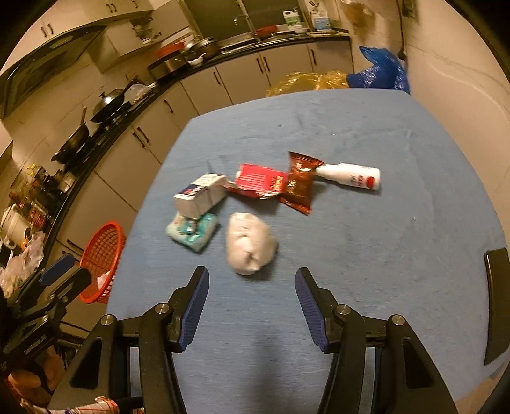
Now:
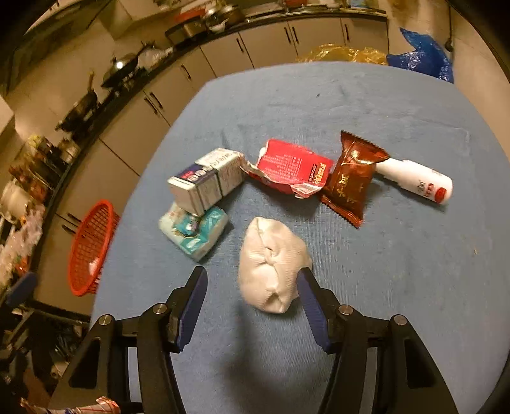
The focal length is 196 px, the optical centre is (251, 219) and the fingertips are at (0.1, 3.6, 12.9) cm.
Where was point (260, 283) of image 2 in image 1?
[241, 250]
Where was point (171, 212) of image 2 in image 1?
[175, 221]
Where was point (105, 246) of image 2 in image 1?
[115, 258]
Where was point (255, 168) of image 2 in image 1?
[234, 183]
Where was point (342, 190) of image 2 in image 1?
[292, 191]
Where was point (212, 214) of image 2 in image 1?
[206, 217]
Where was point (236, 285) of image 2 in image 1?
[226, 264]
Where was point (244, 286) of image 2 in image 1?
[230, 256]
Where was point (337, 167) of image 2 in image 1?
[287, 176]
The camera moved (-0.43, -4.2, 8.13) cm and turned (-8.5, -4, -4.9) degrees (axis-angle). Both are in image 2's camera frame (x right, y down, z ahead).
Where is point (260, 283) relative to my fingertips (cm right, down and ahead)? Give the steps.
Match in image 1: (241, 250)
Lens distortion: small
With the camera's turn undone = (241, 250) rotated by (8.5, 4, 4.9) degrees = (253, 220)
Disparity in y = 220 - 283 = -63 px
Pixels from centre = 220 - 219 = 1 px
Depth = (focal length * move down - pixels from centre * move ahead) / disparity = (196 * (-4.2) - 1 * 8.13) / (-63) = (-823.2 - 8.13) / (-63) = -831.33 / (-63) = 13.2 cm
Right of the camera ≈ 0.6 cm
Down from the camera ≈ 4.5 cm
From the fingertips = (right, down, depth) - fingertips = (0.6, 4.5, 13.2) - (0.1, 3.6, 12.9) = (0.5, 0.9, 0.3) cm
Between the fingers? yes
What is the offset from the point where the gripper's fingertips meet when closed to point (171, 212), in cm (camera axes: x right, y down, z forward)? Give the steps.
Match in image 1: (175, 221)
Lens distortion: small
With the camera's turn undone = (175, 221) rotated by (8.5, 4, 4.9) degrees = (191, 186)
Disparity in y = 186 - 212 = -26 px
Pixels from centre = 186 - 219 = -33 px
Depth = (focal length * move down - pixels from centre * move ahead) / disparity = (196 * (-4.2) - (-33) * 8.13) / (-26) = (-823.2 - (-268.29)) / (-26) = -554.91 / (-26) = 21.3 cm
Right of the camera ≈ -9.1 cm
Down from the camera ≈ -0.8 cm
From the fingertips = (right, down, depth) - fingertips = (-9.1, -0.8, 21.3) - (0.1, 3.6, 12.9) = (-9.2, -4.4, 8.4) cm
Between the fingers? no
